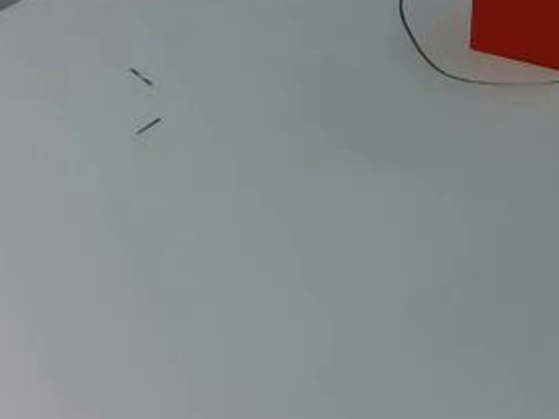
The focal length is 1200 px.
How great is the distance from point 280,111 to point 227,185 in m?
0.051

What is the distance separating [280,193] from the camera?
527mm

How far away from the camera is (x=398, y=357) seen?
465 mm

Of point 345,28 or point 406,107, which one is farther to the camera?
point 345,28

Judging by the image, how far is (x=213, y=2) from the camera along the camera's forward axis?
61.9 centimetres

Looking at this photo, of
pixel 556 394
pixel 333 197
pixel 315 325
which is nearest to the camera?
pixel 556 394

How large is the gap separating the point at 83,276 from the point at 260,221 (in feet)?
0.253

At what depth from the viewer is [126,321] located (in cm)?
49.0

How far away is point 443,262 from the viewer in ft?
1.616

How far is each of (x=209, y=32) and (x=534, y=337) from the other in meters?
0.238

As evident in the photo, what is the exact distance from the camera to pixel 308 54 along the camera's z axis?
585 millimetres

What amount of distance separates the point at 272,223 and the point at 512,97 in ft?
0.426

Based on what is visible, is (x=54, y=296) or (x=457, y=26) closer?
(x=54, y=296)

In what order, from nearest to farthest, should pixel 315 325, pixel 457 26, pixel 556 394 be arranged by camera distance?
pixel 556 394 < pixel 315 325 < pixel 457 26

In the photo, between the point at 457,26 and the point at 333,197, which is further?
the point at 457,26

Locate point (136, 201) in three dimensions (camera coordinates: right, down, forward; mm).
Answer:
(-62, -3, 533)

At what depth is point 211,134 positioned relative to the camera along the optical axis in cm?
55.5

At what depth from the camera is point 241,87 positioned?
22.61 inches

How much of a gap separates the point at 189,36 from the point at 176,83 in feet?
0.113

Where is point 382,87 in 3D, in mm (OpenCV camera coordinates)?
(48, -57, 564)

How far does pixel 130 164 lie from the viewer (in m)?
0.548

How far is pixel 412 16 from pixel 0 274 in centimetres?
23.4

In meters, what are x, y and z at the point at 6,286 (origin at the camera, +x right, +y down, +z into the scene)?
(-0.112, 0.032, 0.509)
